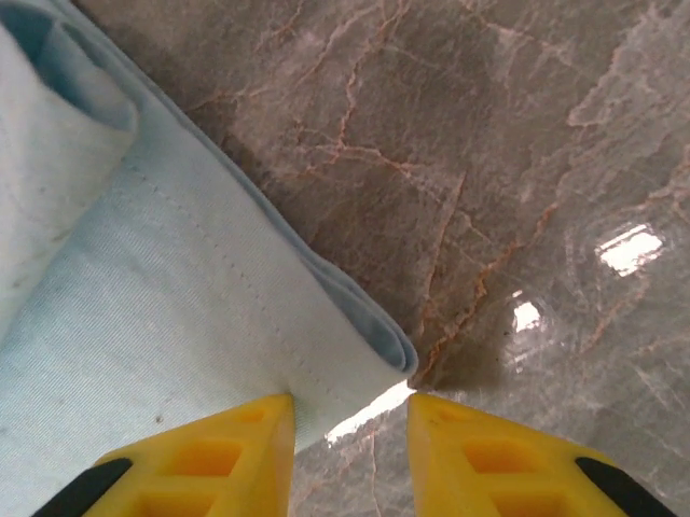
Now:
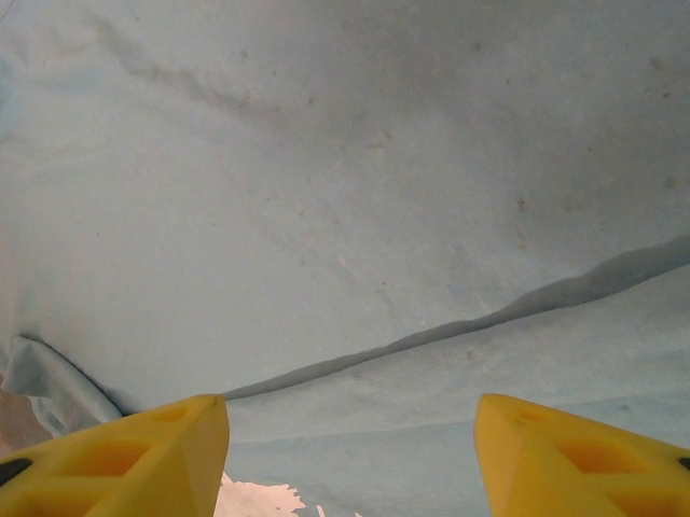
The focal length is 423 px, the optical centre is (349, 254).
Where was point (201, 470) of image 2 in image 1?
on the gripper
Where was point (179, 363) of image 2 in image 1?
out of view
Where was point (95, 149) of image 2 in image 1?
out of view
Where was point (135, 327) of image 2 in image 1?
out of view
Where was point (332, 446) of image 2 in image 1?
out of view
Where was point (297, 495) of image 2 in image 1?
out of view
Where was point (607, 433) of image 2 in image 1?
on the gripper
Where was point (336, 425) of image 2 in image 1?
out of view
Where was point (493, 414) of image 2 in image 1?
on the gripper
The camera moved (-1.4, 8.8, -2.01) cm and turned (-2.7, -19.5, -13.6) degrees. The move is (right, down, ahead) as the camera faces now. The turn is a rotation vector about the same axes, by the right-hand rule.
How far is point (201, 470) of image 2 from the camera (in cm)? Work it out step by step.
In image 1: it moves with the camera, so can't triangulate
Estimated depth ~ 7.9 cm
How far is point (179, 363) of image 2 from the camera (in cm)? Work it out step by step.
In image 1: out of view, so can't triangulate
Estimated depth ~ 26.7 cm
